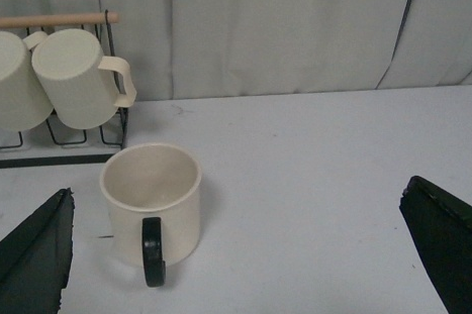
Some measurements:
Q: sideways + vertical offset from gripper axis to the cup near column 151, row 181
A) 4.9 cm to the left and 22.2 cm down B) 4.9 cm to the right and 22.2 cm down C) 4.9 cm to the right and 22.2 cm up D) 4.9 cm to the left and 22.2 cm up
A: A
